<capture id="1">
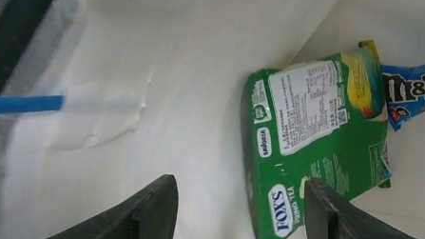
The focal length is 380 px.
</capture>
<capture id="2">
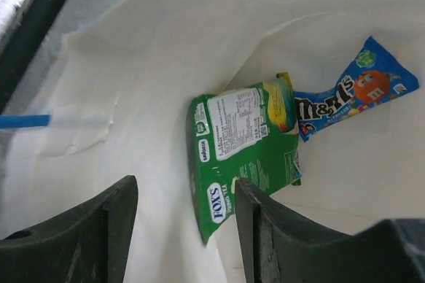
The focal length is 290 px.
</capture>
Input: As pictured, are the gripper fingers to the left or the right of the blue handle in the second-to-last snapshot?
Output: Right
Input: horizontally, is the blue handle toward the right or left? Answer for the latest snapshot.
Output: Left
